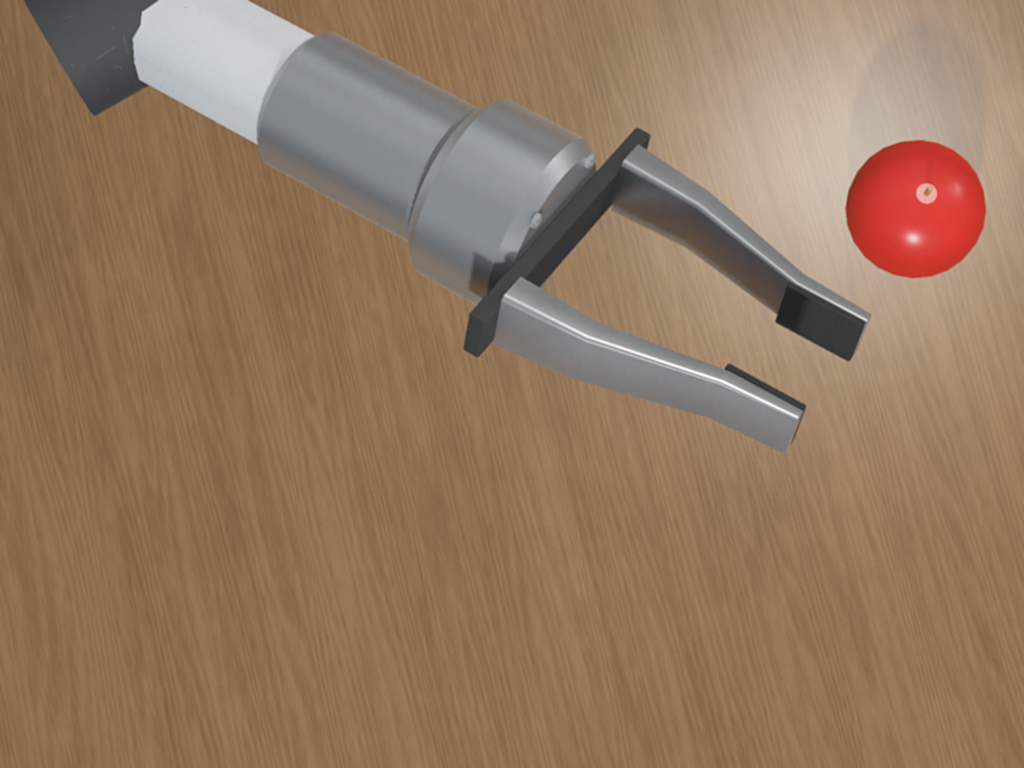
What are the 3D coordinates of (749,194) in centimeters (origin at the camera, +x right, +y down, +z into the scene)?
(10.8, -8.6, 99.6)

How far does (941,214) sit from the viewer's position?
93.8 centimetres

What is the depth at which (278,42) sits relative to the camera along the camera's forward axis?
720 millimetres

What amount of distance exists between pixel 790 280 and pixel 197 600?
0.377 meters

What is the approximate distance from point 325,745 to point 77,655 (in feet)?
0.384

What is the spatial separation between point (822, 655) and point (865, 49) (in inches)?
10.97

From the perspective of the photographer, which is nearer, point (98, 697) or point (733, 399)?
point (733, 399)

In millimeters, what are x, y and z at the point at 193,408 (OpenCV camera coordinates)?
(-143, 11, 983)

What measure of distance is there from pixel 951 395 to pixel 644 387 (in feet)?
1.118

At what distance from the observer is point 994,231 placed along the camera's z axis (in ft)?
3.256

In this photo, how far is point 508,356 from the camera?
98.6cm

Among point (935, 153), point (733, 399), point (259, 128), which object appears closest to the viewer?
point (733, 399)

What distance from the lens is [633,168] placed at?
0.718 meters

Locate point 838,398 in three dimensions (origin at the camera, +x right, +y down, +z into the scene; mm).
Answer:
(147, 7, 981)

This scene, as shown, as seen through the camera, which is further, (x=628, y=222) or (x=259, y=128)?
(x=628, y=222)

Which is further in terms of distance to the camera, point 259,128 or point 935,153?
point 935,153

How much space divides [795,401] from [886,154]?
315 millimetres

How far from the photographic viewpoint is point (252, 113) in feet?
2.363

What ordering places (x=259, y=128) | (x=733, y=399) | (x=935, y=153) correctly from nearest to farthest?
(x=733, y=399)
(x=259, y=128)
(x=935, y=153)

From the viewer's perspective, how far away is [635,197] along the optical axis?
725 millimetres

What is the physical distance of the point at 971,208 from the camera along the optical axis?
943 millimetres

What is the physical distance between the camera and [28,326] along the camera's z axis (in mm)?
990

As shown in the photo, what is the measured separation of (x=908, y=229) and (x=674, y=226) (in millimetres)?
246
